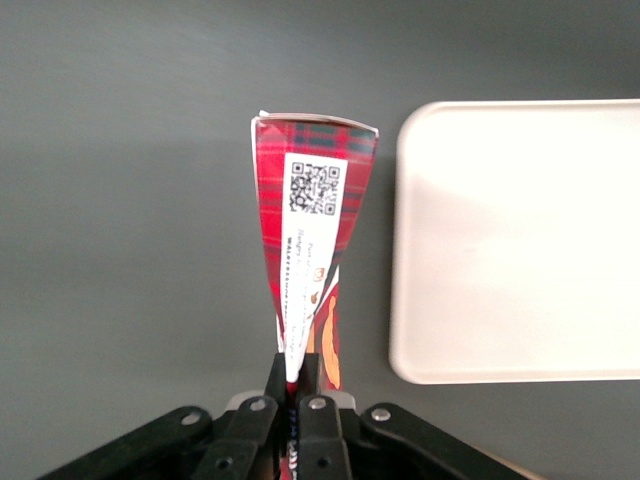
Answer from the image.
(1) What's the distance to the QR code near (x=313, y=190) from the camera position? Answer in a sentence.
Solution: The QR code near (x=313, y=190) appears at a camera distance of 0.118 m.
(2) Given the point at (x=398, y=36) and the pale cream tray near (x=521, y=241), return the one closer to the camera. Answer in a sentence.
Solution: Of the point at (x=398, y=36) and the pale cream tray near (x=521, y=241), the shallower in depth is the point at (x=398, y=36).
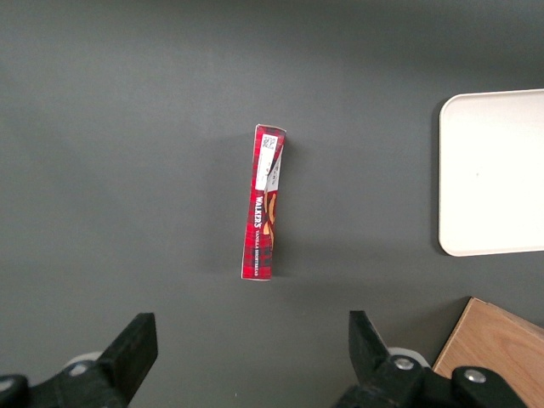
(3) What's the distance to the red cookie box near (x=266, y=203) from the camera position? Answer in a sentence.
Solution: The red cookie box near (x=266, y=203) appears at a camera distance of 0.448 m.
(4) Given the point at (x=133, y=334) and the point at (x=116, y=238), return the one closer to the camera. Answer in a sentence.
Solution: Of the point at (x=133, y=334) and the point at (x=116, y=238), the shallower in depth is the point at (x=133, y=334).
